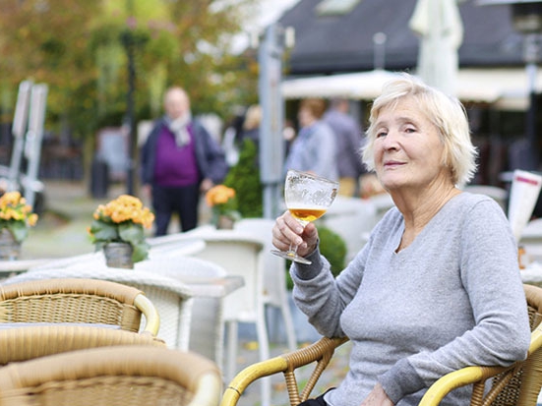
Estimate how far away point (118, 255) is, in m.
4.801
